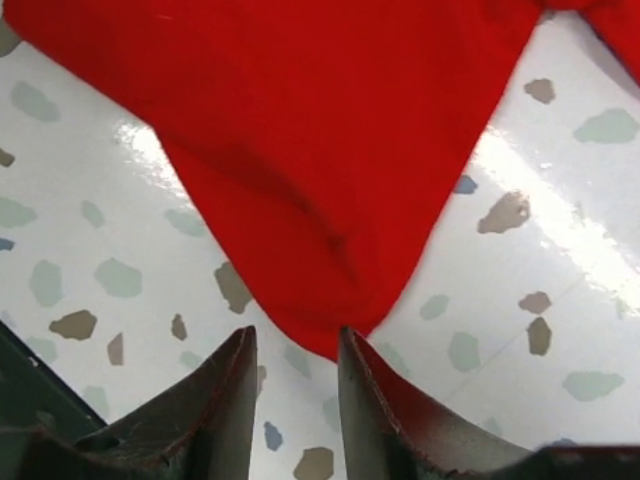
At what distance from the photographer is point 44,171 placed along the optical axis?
210 millimetres

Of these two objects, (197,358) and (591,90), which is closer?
(591,90)

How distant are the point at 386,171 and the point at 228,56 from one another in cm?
6.7

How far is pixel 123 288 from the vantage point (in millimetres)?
211

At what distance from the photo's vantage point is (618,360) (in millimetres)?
195

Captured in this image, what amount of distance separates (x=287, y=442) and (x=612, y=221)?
0.468 ft

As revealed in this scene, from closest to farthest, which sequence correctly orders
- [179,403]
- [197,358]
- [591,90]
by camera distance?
1. [179,403]
2. [591,90]
3. [197,358]

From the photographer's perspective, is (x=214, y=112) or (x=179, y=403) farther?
(x=214, y=112)

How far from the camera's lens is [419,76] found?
0.190 metres

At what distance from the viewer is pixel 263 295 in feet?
0.662

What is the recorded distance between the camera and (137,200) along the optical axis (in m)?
0.207

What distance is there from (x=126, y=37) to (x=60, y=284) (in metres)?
0.097

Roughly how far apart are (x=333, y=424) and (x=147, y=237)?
10.1cm

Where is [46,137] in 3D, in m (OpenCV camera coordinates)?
(-0.105, -0.039, 0.208)

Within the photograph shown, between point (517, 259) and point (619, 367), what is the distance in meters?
0.053

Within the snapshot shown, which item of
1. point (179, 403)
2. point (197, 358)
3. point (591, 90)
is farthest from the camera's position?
point (197, 358)

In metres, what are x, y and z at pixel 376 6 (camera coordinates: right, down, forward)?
(0.019, -0.078, 0.189)

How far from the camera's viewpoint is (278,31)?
19.4 centimetres

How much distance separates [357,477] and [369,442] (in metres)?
0.019

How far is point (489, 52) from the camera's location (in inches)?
7.34

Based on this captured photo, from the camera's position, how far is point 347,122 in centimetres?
19.4

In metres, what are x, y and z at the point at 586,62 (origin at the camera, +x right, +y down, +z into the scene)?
(0.088, -0.058, 0.187)

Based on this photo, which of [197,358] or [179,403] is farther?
[197,358]
